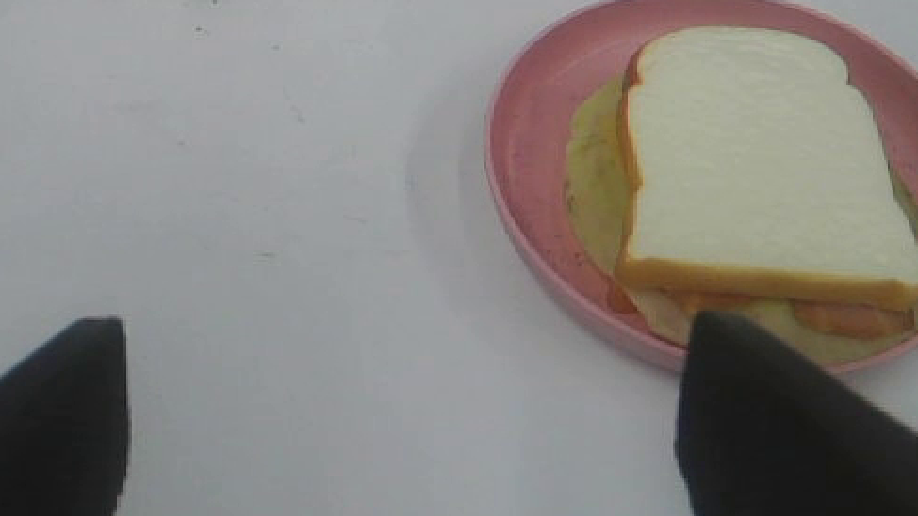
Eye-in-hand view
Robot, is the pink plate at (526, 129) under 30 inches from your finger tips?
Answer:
Yes.
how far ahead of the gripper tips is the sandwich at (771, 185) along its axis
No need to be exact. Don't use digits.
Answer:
Nine inches.
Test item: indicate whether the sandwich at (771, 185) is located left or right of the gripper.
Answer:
Right.
